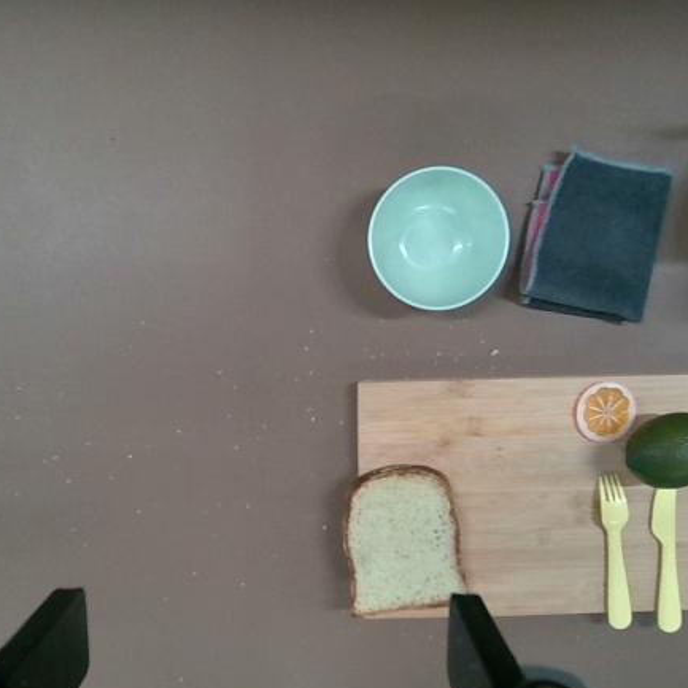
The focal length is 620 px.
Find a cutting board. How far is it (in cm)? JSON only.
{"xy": [512, 453], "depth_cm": 58.5}
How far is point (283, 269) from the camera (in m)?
0.578
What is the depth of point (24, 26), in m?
0.552
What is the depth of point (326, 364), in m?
0.590
